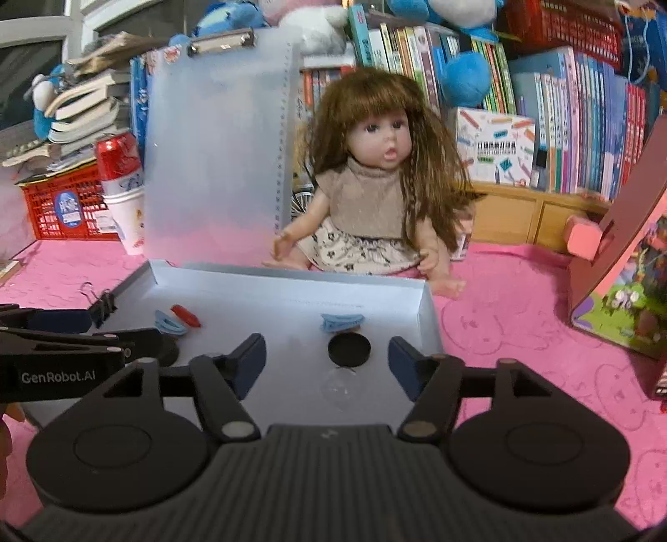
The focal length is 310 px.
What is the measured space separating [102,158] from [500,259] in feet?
1.81

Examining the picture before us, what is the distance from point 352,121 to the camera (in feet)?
0.90

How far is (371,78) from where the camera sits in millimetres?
267

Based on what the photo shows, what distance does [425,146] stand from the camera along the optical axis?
0.979ft

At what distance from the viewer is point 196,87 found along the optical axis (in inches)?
13.46

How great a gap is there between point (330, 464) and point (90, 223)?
2.022ft

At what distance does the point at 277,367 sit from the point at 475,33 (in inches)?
20.45

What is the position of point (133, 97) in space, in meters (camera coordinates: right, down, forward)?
(-0.302, -0.259, 0.354)

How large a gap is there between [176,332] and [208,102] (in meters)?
0.29

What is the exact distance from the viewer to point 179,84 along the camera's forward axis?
34.2cm

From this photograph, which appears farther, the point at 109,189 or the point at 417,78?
the point at 417,78

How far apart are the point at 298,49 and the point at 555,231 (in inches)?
16.89

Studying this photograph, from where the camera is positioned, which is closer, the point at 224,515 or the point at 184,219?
the point at 224,515

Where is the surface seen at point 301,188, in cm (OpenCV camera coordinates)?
(-3.4, -9.3, 36.5)

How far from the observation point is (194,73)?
0.34m

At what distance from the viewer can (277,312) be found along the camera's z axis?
281mm

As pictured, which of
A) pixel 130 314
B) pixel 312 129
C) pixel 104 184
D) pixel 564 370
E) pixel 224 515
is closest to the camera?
pixel 224 515

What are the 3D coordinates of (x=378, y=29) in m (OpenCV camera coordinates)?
(0.069, -0.334, 0.342)

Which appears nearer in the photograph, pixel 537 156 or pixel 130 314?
pixel 130 314

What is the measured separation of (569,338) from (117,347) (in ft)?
1.19

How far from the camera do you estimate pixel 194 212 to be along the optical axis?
376 mm

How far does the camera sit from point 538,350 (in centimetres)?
23.0

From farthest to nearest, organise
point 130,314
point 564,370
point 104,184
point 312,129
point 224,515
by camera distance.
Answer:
1. point 104,184
2. point 312,129
3. point 130,314
4. point 564,370
5. point 224,515
